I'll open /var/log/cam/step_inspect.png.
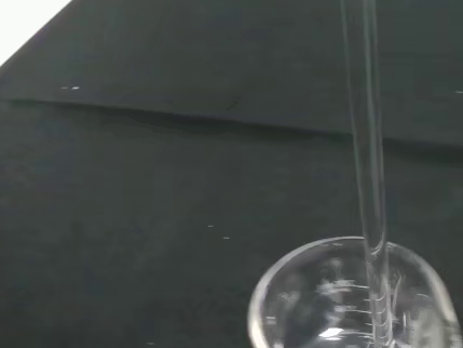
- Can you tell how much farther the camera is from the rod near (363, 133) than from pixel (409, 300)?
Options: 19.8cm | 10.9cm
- 19.8cm
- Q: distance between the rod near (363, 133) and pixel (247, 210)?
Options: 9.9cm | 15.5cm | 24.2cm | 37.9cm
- 9.9cm
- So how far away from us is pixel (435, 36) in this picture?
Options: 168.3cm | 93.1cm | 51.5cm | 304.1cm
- 51.5cm
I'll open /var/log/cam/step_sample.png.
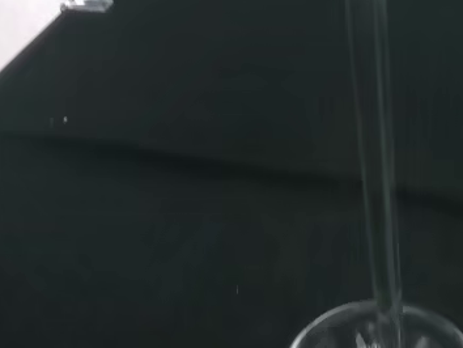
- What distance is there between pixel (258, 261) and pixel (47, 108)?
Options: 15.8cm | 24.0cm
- 24.0cm
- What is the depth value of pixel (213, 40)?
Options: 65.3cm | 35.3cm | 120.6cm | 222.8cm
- 65.3cm
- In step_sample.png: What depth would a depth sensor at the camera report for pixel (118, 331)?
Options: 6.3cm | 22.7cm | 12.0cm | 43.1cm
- 43.1cm
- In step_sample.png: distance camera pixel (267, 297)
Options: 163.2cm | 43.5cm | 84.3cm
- 43.5cm
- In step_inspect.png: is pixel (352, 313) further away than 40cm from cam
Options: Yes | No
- No
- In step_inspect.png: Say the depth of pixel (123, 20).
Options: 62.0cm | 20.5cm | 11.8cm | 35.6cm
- 62.0cm
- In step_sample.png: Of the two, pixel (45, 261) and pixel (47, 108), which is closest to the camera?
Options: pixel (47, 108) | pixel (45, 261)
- pixel (45, 261)
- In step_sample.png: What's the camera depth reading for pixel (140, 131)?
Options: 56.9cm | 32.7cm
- 56.9cm
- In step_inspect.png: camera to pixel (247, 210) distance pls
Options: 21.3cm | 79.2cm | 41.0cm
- 41.0cm
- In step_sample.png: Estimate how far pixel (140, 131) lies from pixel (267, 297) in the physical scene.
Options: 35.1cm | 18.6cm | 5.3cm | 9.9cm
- 18.6cm
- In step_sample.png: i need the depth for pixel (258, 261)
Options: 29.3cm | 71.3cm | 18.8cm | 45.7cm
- 45.7cm
